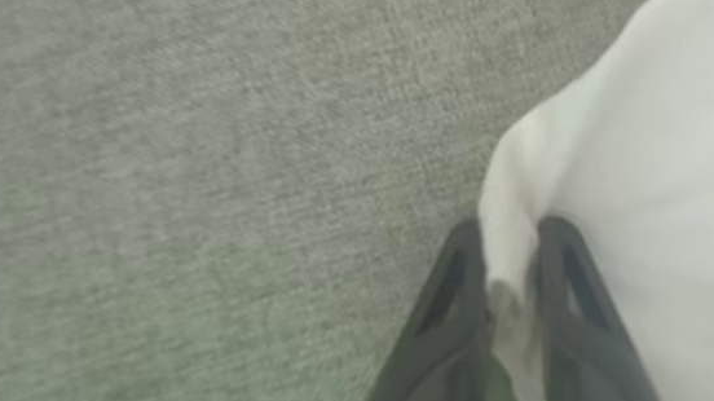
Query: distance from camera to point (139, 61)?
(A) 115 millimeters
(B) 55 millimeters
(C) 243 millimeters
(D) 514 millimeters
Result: A
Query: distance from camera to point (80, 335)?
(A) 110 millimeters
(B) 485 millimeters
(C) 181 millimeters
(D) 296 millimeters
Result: A
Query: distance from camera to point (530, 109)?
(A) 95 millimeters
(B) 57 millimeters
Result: A
